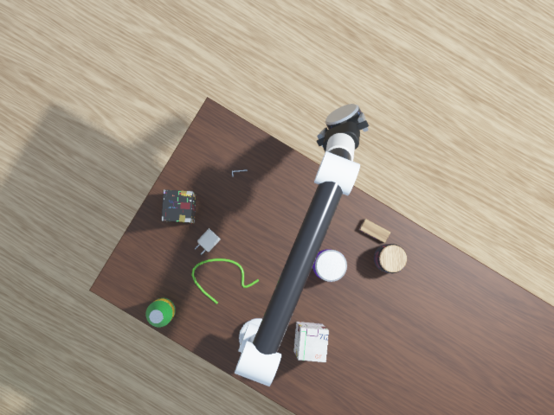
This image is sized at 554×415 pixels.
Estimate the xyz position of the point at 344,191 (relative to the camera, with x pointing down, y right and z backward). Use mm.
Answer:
(-33, 139, -2482)

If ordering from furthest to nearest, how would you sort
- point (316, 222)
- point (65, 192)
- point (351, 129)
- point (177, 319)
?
point (65, 192), point (177, 319), point (351, 129), point (316, 222)

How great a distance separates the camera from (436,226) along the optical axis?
364.1 cm

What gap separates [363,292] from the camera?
2878mm

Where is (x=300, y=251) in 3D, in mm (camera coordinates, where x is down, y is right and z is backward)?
(90, 49, -2452)

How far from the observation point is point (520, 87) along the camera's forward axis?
144.10 inches

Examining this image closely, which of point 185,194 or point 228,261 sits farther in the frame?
point 228,261

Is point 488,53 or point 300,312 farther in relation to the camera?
point 488,53

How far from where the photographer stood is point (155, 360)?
360.3 centimetres

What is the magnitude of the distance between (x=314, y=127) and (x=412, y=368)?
101.0 centimetres

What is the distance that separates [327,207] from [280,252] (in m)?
0.43

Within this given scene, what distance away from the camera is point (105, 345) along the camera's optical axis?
359.9 cm

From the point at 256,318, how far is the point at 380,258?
332 mm

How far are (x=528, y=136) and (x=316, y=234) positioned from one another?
1410 mm

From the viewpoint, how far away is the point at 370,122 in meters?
3.64

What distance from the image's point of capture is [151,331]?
360.5cm

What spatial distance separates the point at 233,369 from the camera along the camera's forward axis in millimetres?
2863
